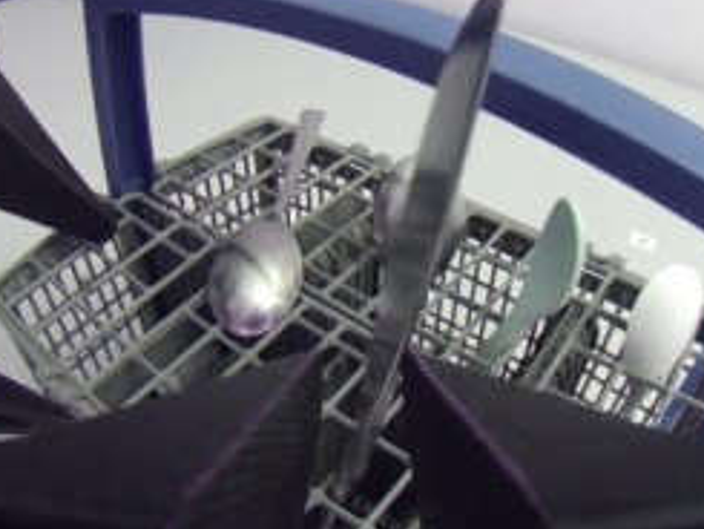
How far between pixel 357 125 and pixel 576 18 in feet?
0.94

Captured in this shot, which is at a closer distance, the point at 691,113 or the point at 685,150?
the point at 685,150

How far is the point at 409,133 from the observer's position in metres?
0.50

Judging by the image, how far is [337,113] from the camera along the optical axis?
0.52 metres

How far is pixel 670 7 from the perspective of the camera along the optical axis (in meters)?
0.54

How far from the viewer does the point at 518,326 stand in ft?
0.60

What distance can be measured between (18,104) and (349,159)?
12.4 centimetres

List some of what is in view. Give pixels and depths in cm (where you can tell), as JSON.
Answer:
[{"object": "white spoon", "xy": [662, 317], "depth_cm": 16.8}, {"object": "dark knife", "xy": [441, 173]}, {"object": "blue handle", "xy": [455, 41]}]

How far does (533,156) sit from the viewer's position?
1.553 ft

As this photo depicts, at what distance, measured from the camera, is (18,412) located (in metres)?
0.14

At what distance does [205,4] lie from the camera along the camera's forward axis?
0.482 ft

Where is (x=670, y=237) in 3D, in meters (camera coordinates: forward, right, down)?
(0.405, 0.215, -0.015)

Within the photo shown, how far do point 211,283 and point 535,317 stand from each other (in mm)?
96

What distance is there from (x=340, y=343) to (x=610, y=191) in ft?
1.07

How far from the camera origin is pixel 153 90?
556mm

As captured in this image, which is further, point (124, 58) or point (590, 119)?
point (124, 58)

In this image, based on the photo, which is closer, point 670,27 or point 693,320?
point 693,320

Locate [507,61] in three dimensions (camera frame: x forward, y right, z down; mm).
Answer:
(110, 28, -36)
